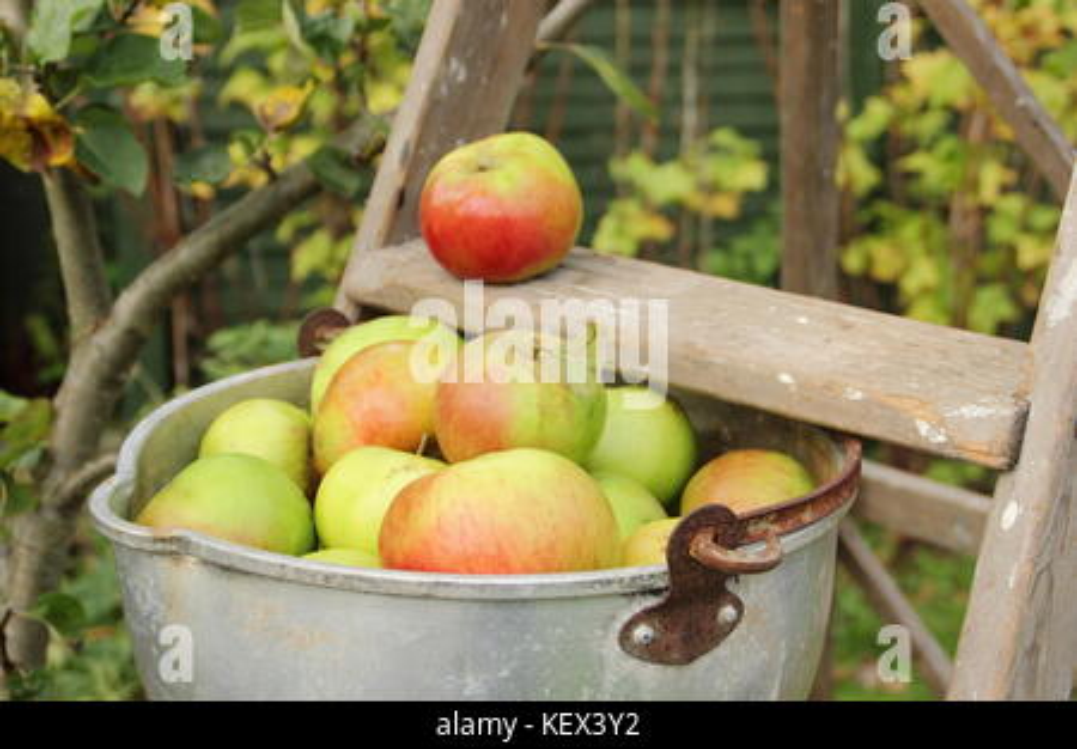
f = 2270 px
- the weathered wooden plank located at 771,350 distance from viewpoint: 105.5 centimeters
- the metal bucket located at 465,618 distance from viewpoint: 90.6 centimeters
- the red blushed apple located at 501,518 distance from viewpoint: 94.5 centimeters
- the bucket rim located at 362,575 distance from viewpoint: 90.0 centimeters
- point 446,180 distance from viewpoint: 117.0 centimeters
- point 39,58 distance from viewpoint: 126.8 centimeters
